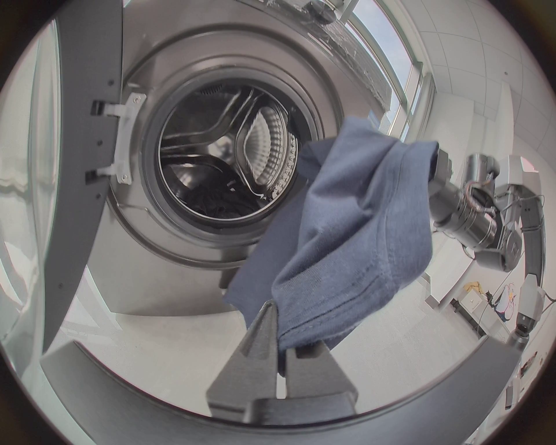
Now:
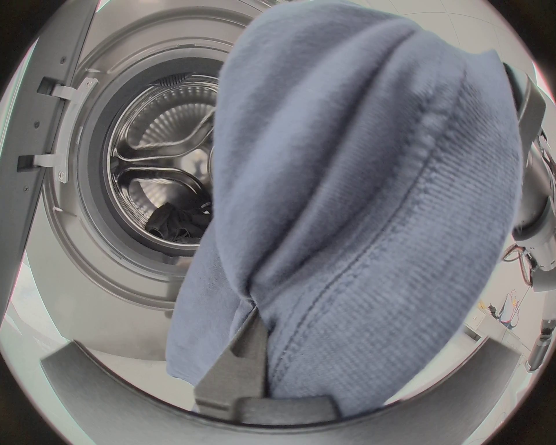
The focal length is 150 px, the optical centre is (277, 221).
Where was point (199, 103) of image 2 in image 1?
[220, 92]
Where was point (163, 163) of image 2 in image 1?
[192, 150]
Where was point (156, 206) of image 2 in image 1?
[189, 187]
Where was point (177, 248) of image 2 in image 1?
[221, 222]
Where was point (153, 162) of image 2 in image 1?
[182, 150]
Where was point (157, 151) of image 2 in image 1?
[186, 140]
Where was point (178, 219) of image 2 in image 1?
[211, 198]
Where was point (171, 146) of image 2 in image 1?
[199, 135]
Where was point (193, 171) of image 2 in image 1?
[219, 155]
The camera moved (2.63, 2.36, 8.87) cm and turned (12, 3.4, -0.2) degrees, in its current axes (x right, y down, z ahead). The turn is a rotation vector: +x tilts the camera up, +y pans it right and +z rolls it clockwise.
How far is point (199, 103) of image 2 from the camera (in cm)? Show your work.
Match in image 1: (220, 92)
Lens distortion: too large to triangulate
Depth by eye ≈ 32.7 cm
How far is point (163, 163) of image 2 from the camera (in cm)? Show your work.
Match in image 1: (192, 150)
Lens distortion: too large to triangulate
Depth by eye ≈ 33.7 cm
